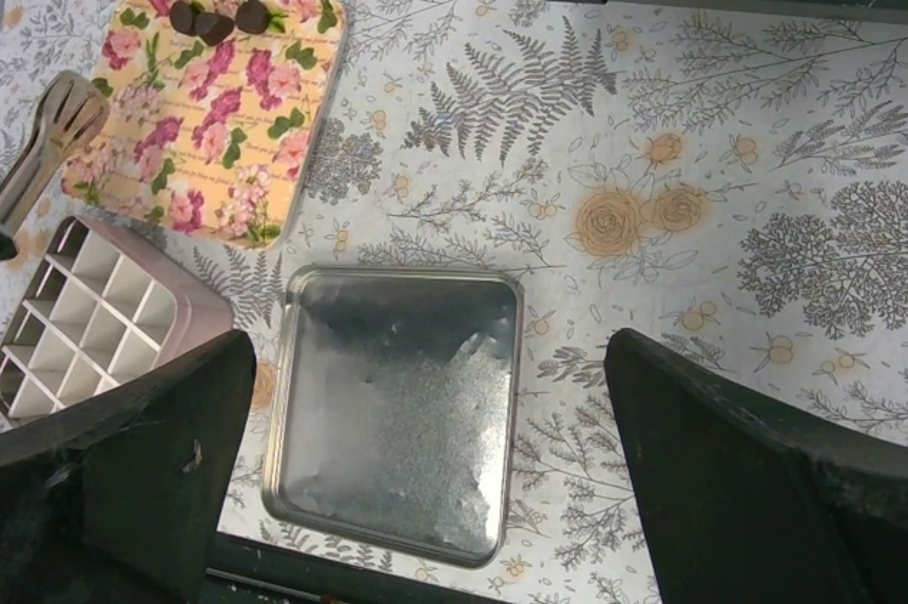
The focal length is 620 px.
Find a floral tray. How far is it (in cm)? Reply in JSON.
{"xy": [192, 161], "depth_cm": 55.0}
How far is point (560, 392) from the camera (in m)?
0.381
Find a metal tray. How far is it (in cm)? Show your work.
Pixel: (398, 359)
Endpoints: (378, 544), (410, 271)
Apparent size = √((410 − 378)² + (544 − 271)²) = 275 px
Physical size ≈ 18.6 cm
Distance = focal length × physical size ÷ apparent size = 620 × 18.6 ÷ 275 = 41.9 cm
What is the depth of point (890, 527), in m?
0.056
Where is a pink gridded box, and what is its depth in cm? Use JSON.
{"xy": [116, 311], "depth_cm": 48.6}
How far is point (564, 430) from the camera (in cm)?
37.6
